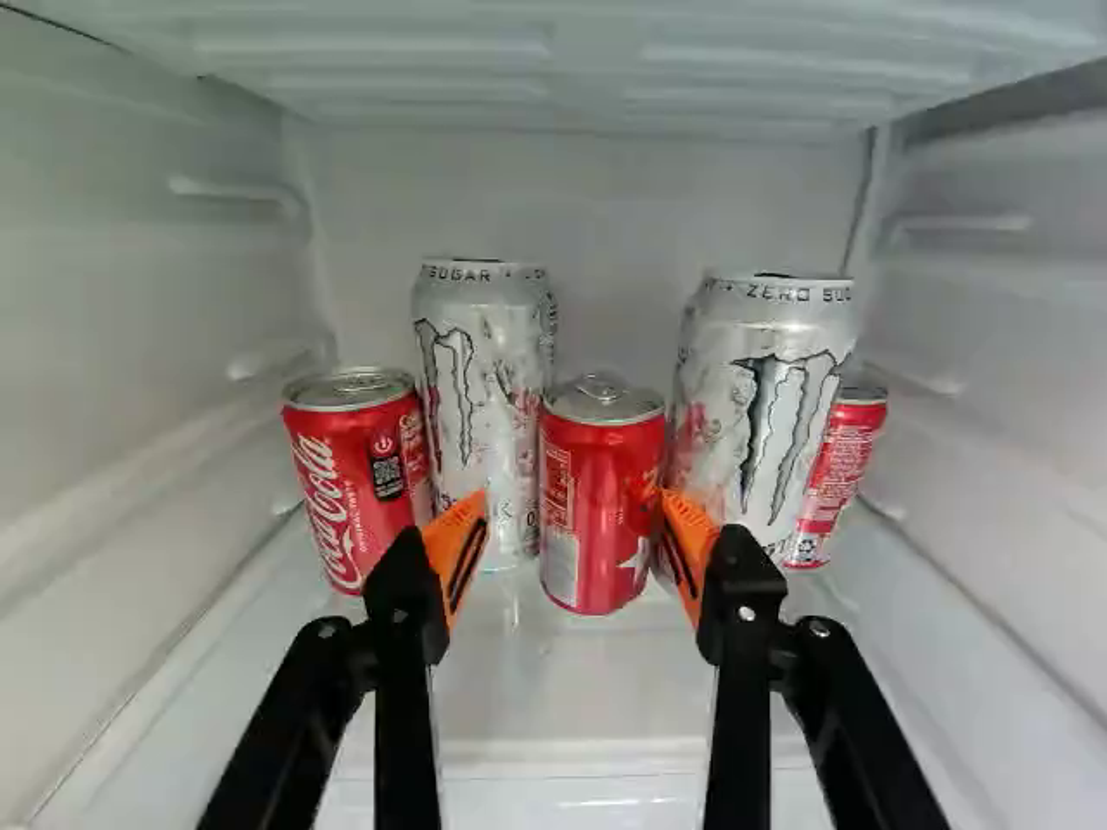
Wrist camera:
Operator: What's your best estimate of how long the tall silver can seen at <767, 338> is?
Robot: 9.3 centimeters
Operator: is the tall silver can seen at <767, 338> thinner than 9 centimeters across
Robot: Yes
Operator: Estimate the distance from the camera to the tall silver can seen at <767, 338>.
Robot: 14.1 centimeters
Operator: Give me the range from the camera to the small red can seen at <858, 410>.
Robot: 18.4 centimeters
